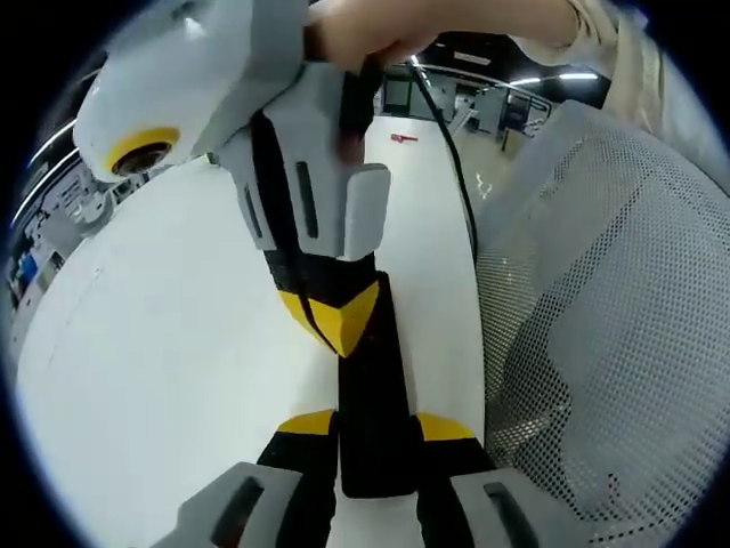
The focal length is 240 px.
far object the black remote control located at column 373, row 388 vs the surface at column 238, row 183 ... The black remote control located at column 373, row 388
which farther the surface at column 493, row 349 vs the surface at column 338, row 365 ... The surface at column 493, row 349
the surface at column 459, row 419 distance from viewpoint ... 12 centimeters
